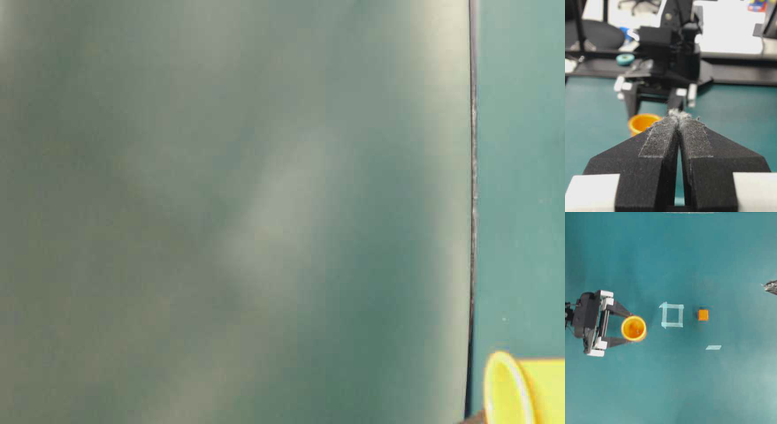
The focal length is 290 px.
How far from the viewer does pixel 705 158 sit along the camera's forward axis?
0.067 meters

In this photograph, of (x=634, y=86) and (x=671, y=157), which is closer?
(x=671, y=157)

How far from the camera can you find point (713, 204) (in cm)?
5.4

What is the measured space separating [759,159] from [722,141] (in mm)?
17

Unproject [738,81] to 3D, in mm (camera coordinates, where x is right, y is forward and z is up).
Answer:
(197, 830, 70)

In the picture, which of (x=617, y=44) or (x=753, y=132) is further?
(x=617, y=44)

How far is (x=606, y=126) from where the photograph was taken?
0.657 m

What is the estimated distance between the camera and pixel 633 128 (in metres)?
0.458

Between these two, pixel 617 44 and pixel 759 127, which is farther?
pixel 617 44

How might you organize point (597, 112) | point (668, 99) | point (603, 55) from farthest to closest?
point (603, 55), point (597, 112), point (668, 99)

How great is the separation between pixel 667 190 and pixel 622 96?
1.469 ft

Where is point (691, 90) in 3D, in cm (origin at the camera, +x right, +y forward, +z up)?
(3.7, 50.7, 2.8)

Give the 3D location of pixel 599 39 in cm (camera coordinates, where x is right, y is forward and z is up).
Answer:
(-43.0, 175.8, 40.2)

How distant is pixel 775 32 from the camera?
3.598ft

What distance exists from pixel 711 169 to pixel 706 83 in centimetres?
76.7

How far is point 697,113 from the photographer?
2.301ft

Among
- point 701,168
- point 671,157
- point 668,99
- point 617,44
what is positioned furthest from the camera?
point 617,44

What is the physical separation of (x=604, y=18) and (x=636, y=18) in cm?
129.5

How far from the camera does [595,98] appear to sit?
0.770 meters

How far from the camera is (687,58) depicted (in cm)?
76.8

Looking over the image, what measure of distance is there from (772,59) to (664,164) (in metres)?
0.945

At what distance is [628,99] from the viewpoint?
0.497 metres

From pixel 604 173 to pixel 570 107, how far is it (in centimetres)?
70.8
